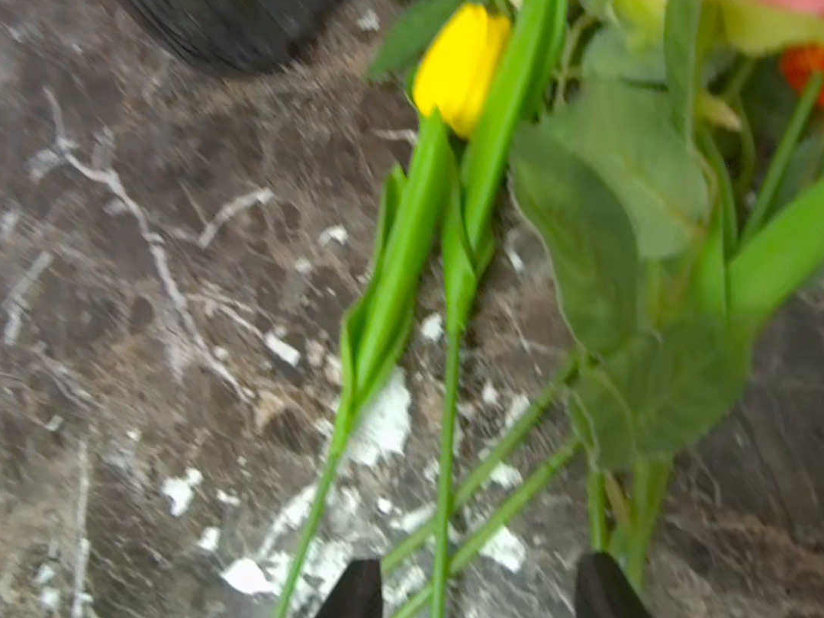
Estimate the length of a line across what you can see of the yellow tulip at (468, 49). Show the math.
True span ≈ 4.2 cm
Endpoints: (439, 113), (487, 9)
Apparent span = sqrt((487 - 439)^2 + (113 - 9)^2) = 115 px
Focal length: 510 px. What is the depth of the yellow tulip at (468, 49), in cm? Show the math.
Distance = focal length * true span / apparent span = 510 * 4.2 / 115 = 18.6 cm
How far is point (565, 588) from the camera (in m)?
0.17
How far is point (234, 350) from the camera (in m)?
0.23
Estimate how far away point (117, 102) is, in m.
0.28
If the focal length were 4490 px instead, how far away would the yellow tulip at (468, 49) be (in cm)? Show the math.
Distance = focal length * true span / apparent span = 4490 * 4.2 / 115 = 164.0 cm
